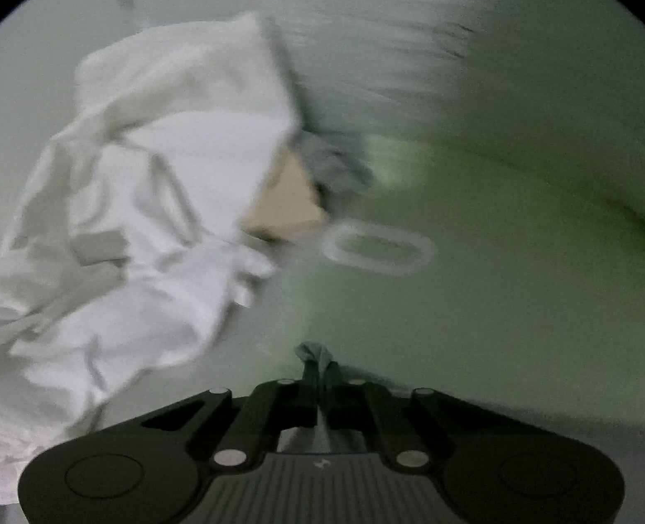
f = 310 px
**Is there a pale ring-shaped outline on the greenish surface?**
Yes, there is one.

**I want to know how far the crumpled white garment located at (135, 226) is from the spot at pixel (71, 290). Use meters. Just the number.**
0.078

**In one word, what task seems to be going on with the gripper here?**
Grasping

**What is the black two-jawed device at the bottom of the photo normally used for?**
It is used for gripping and picking up objects.

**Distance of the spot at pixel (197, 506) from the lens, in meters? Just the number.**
0.039

